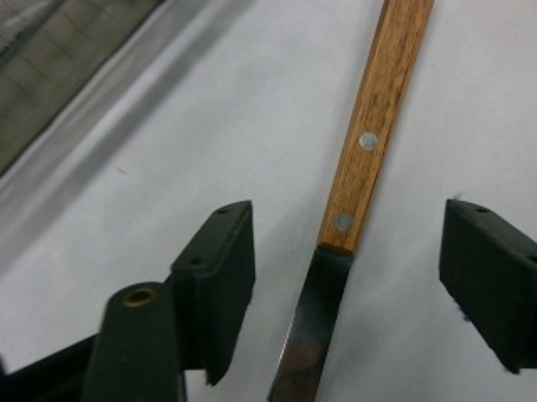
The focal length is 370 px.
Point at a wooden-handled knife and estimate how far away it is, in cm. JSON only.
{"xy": [307, 330], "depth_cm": 11.8}
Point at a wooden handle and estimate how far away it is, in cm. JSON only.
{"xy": [408, 27], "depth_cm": 12.1}
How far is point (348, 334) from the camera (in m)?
0.122
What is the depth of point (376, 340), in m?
0.122
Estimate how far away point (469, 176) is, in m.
0.127
